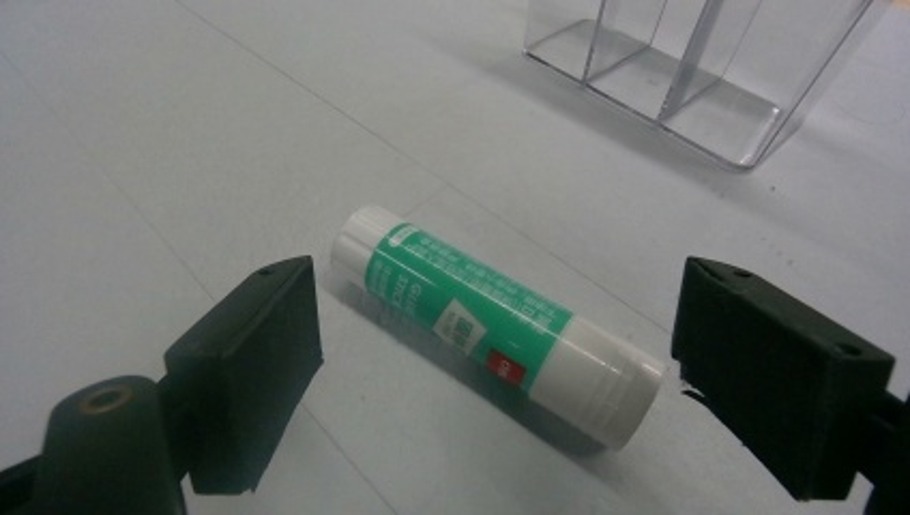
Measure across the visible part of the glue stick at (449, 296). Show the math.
Physical span ≈ 9.6 cm
Opposite edges: (340, 230), (645, 414)
Span in the image = sqrt((645 - 340)^2 + (414 - 230)^2) = 356 px
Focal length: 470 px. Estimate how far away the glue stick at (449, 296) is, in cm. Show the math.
Distance = focal length * physical span / span in the image = 470 * 9.6 / 356 = 12.7 cm
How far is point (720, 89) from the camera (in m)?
0.191
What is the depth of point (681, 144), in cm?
20.4
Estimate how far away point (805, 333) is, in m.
0.067
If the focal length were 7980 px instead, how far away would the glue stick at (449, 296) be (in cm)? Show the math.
Distance = focal length * physical span / span in the image = 7980 * 9.6 / 356 = 215.2 cm
